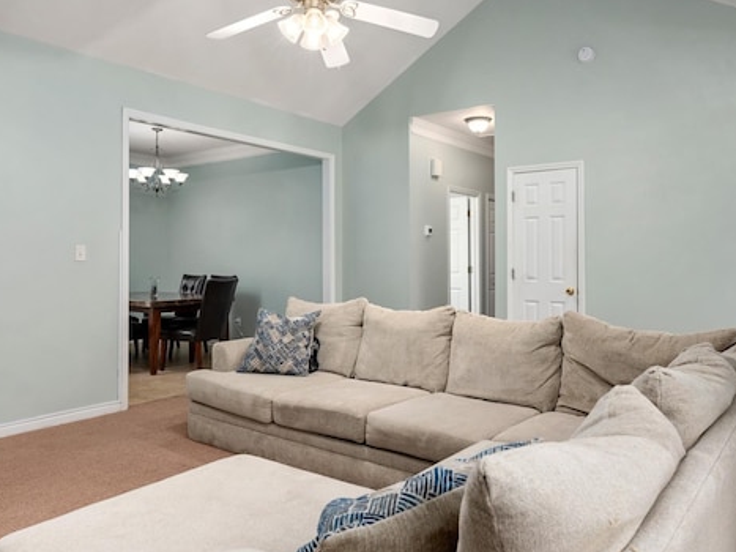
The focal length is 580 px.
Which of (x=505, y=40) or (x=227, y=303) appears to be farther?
(x=227, y=303)

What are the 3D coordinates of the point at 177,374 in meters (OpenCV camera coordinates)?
(-1.91, 1.00, 5.98)

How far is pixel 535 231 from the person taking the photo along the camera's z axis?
504 centimetres

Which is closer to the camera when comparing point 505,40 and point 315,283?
point 505,40

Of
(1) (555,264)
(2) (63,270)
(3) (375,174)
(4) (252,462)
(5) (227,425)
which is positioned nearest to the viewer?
(4) (252,462)

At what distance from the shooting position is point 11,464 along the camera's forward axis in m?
3.30

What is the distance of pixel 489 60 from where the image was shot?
527cm

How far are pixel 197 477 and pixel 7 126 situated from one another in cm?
307

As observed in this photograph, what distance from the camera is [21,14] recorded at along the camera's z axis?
3806 mm

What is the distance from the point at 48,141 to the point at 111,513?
3.21m

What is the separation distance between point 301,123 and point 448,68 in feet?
5.01

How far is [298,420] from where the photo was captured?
298 cm

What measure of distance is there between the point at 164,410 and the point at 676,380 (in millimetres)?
3954

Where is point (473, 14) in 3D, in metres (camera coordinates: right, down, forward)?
(0.97, -2.38, 5.35)

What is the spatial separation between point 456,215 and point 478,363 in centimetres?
473

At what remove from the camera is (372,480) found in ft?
8.76

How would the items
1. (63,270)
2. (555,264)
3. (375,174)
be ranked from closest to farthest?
(63,270), (555,264), (375,174)

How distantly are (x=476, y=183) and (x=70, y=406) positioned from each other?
5.14m

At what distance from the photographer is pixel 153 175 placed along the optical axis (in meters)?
7.15

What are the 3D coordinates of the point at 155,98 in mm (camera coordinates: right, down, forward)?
(-1636, -1368, 4679)

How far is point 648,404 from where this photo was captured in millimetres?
1144

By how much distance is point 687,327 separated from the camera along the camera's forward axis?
4219mm
